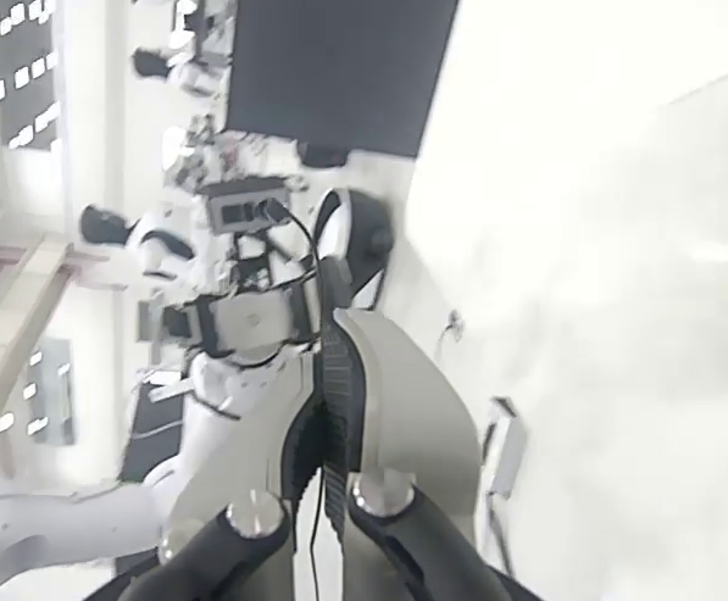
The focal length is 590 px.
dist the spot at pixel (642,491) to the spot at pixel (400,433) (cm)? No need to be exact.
29 cm.
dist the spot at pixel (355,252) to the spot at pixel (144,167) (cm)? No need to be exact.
408 cm.
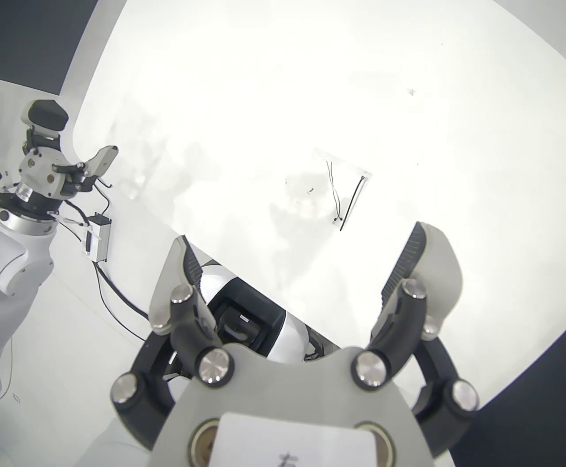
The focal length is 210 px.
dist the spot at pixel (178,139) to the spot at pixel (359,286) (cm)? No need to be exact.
41 cm.
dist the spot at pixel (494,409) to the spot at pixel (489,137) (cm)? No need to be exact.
50 cm.
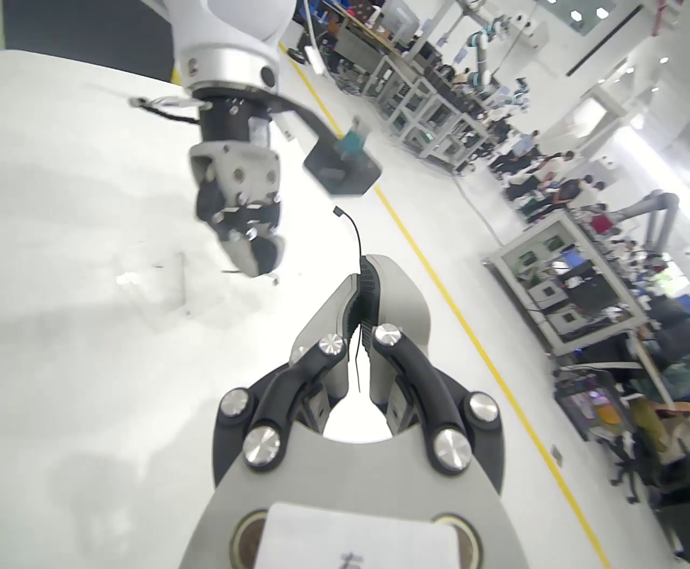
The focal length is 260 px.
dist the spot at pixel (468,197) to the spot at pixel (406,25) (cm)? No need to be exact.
273 cm.
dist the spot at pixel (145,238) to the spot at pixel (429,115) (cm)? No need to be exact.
417 cm.
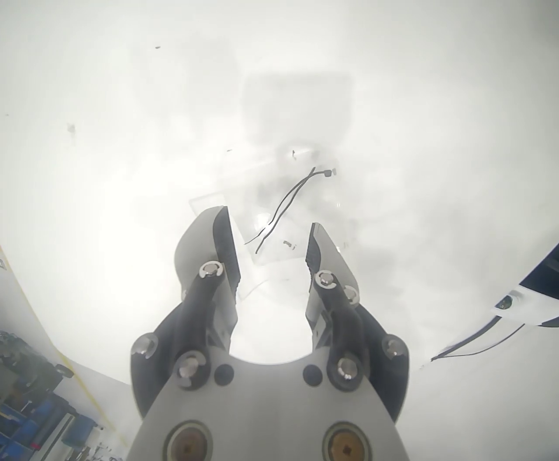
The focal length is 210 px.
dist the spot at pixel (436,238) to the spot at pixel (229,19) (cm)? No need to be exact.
21 cm.
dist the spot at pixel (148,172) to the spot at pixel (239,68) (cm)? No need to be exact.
11 cm.
